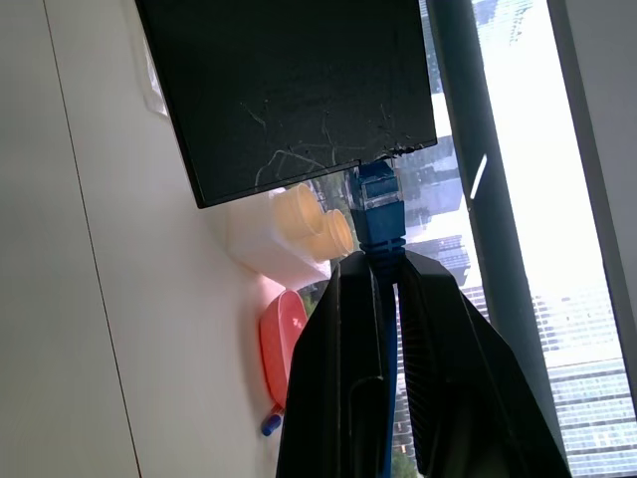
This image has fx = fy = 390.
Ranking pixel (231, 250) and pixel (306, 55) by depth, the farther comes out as pixel (231, 250).
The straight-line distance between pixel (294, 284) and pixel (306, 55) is 46.3 centimetres.
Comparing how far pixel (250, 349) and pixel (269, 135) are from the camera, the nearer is pixel (269, 135).
